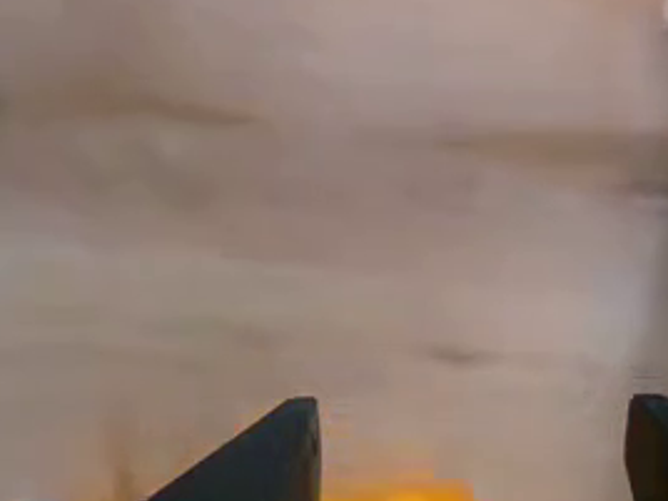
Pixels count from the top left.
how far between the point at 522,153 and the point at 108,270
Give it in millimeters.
62 mm

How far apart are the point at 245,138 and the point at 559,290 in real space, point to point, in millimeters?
55 mm

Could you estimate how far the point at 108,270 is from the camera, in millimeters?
112 mm

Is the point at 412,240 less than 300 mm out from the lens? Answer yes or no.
yes

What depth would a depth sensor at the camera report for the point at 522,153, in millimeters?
121 mm

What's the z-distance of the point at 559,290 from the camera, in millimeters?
127 mm

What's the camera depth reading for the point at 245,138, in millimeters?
112 mm

